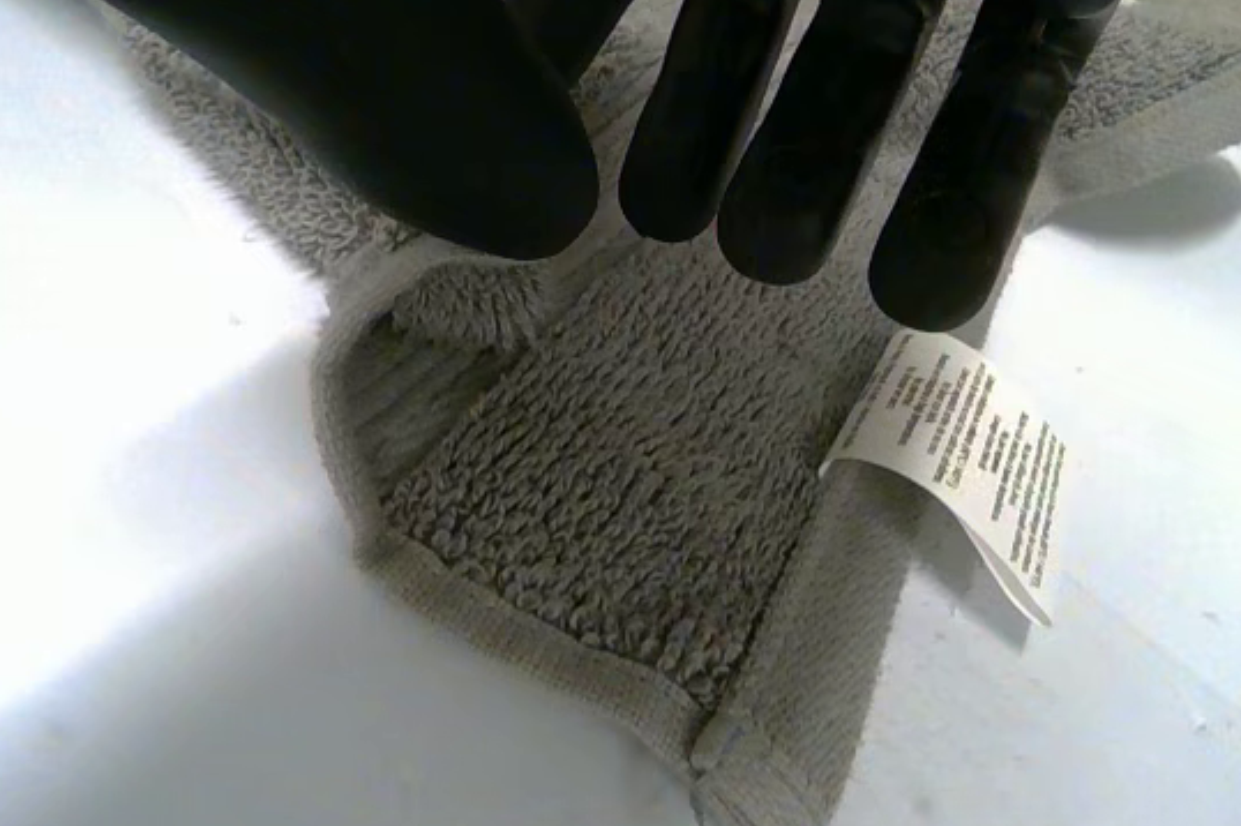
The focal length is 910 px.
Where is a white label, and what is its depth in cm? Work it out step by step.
Location: (965, 462)
Opposite edges: (863, 388), (1055, 520)
Size in pixels = sqrt((1055 - 863)**2 + (520 - 388)**2) = 233 px
True size ~ 3.8 cm
Distance = focal length * true size / size in pixels = 910 * 3.8 / 233 = 14.8 cm
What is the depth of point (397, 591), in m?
0.11
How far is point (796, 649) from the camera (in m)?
0.12
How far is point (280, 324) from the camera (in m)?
0.14
